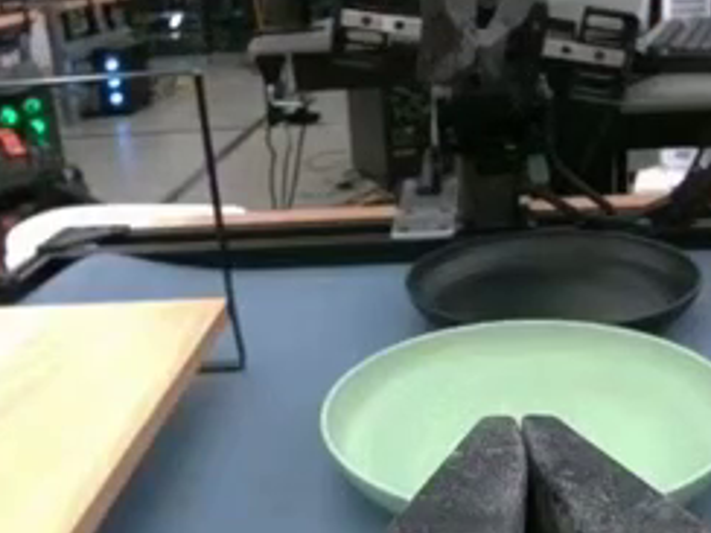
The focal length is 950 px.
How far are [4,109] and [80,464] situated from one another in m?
2.807

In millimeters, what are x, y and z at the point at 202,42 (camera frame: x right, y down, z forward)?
(-572, -851, 3700)

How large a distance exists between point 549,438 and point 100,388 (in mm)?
394

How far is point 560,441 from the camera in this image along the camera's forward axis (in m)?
0.095

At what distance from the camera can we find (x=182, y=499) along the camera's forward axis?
441mm

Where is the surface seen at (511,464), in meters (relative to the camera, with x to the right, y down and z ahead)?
(0.015, 0.019, 0.089)

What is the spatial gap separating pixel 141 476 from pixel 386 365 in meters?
0.133

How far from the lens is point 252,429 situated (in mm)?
501

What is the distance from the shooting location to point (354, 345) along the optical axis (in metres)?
0.595

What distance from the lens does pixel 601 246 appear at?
66.9cm

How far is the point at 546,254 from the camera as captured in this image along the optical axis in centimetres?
67.6

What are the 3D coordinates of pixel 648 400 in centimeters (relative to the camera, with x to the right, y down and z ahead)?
(14.8, 6.7, 46.1)

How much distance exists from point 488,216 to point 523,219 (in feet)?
0.100

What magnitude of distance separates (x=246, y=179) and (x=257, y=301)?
81.49 inches

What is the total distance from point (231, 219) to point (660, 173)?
0.420m

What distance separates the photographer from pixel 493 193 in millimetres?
735

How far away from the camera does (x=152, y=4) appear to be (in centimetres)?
369.6

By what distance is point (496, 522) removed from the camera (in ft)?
0.245
